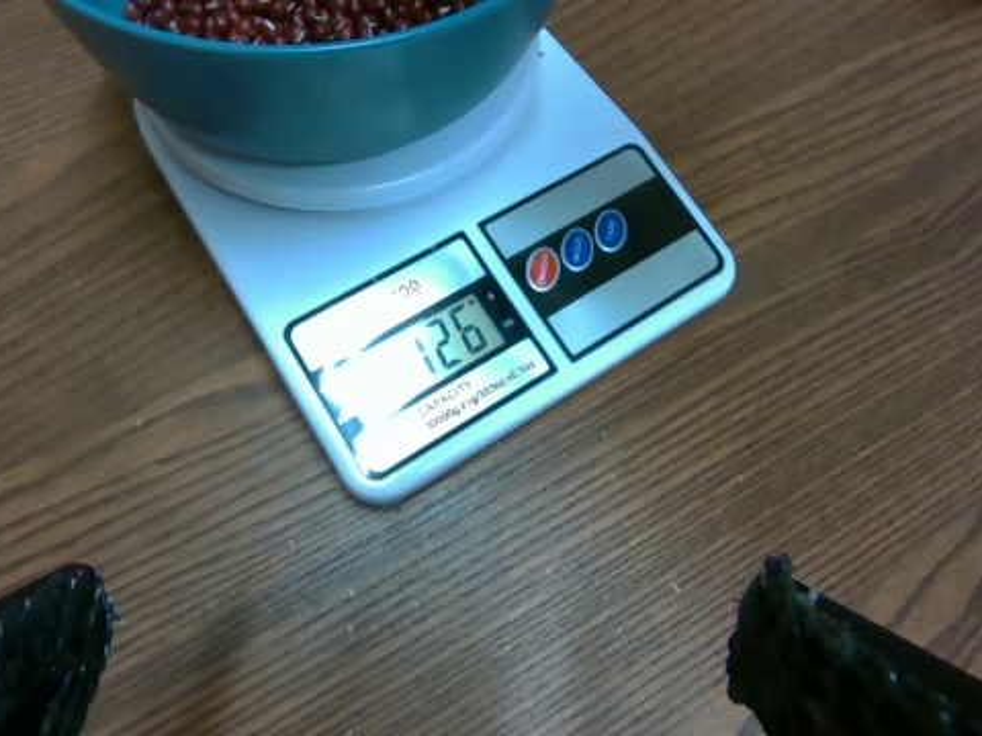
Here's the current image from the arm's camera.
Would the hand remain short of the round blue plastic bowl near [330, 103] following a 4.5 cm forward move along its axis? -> Yes.
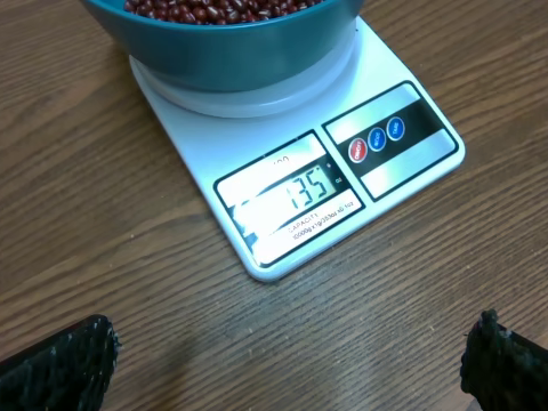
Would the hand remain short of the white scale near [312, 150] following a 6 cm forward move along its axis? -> Yes.
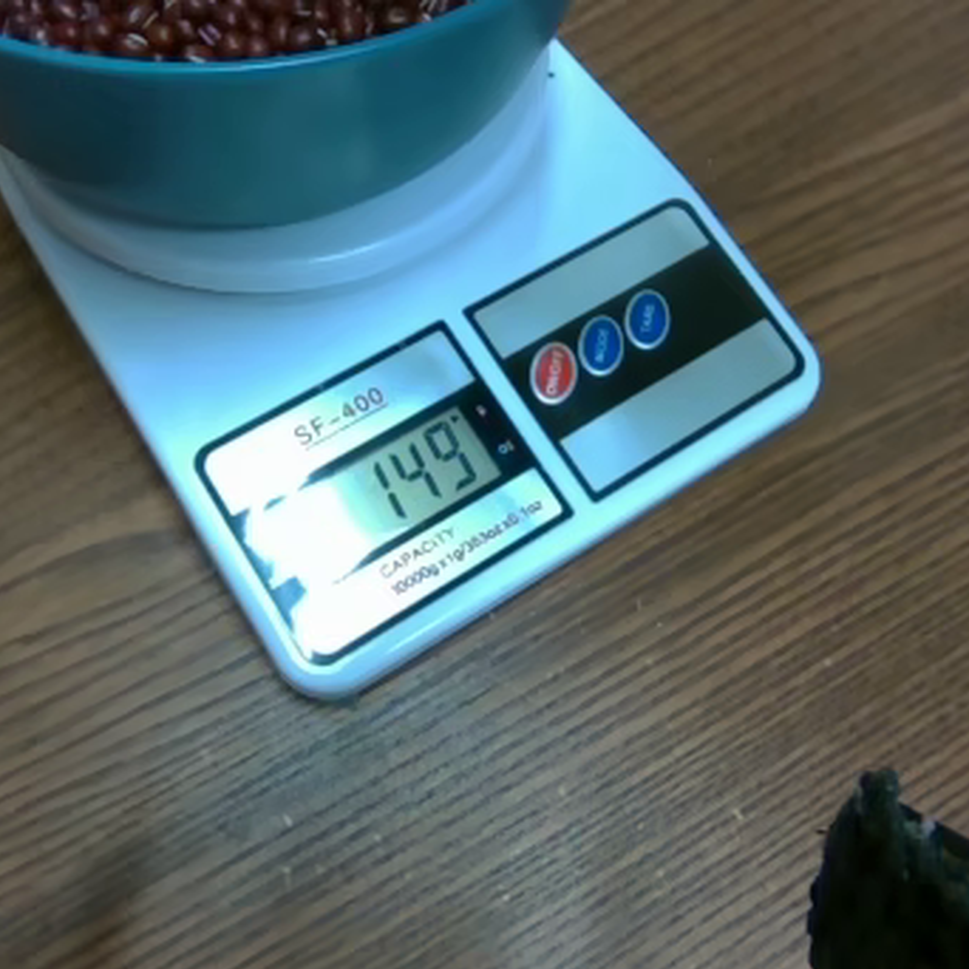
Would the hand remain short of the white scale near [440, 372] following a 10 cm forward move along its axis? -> Yes.
